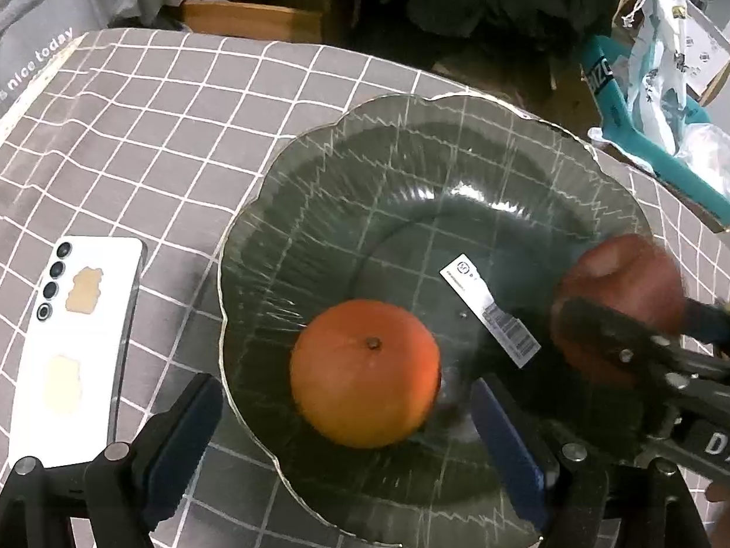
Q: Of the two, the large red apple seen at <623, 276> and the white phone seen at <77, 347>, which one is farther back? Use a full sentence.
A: When the large red apple seen at <623, 276> and the white phone seen at <77, 347> are compared by camera distance, the farther is the white phone.
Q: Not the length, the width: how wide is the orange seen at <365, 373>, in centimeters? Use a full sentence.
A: The breadth of the orange seen at <365, 373> is about 6 cm.
